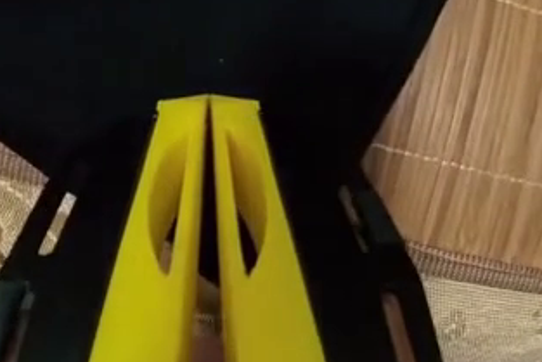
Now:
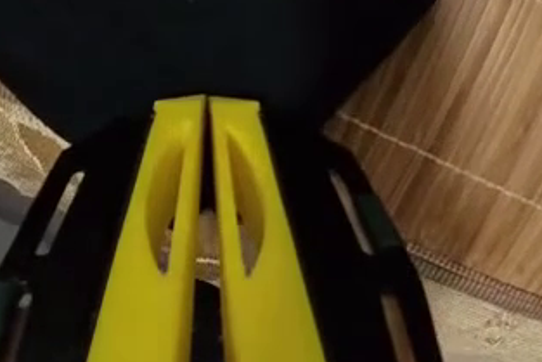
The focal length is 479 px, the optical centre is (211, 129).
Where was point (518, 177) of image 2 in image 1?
[534, 167]
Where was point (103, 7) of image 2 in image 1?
[131, 72]
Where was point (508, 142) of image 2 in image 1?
[518, 138]
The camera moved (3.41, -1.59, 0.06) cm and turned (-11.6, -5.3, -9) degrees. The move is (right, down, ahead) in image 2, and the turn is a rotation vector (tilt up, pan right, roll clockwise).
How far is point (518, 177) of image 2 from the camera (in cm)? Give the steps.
Same point in image 1: (534, 167)
Lens distortion: too large to triangulate
Depth: about 18.0 cm
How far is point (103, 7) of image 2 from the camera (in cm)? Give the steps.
Same point in image 1: (131, 72)
Lens distortion: small
Corrected for the turn = (131, 72) rotated by (11.6, 5.3, 9) degrees = (191, -38)
Disparity in x = 191 - 103 = 88 px
Pixels from centre = 191 - 211 = -20 px
Depth = (focal length * move right - pixels from centre * move ahead) / disparity = (479 * 3.41 - (-20) * 0.06) / 88 = (1633.39 - (-1.2)) / 88 = 1634.59 / 88 = 18.6 cm
